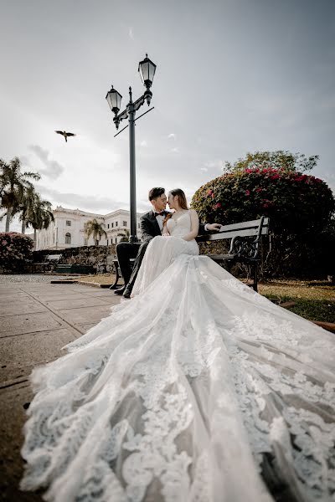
- Need the groom's black tuxedo jacket at x=154, y=226's length. (Unit: centimeters) Digits only.
= 77
- If you stretched a string from the park bench at x=237, y=248 straight to the groom's black tuxedo jacket at x=154, y=226, how long would it be? (Unit: centimeters) Digits only.
= 103
- The groom at x=146, y=237 and the groom's black trousers at x=127, y=256: distance? (Unit: centimeters) Digits only.
= 49
- If I'm looking through this camera, how far away is the street lamp post at x=131, y=116? (Unit: centimeters) Digits only.
= 393
- Which is the closer of the two, the groom's black trousers at x=127, y=256 or the park bench at x=237, y=248?
= park bench
- Quick one: depth of the groom at x=146, y=237? (Unit: centimeters) Digits only.
= 317
- What depth would a depth sensor at the camera report for the groom's black tuxedo jacket at x=154, y=226? (Unit: centimeters) Digits only.
= 325
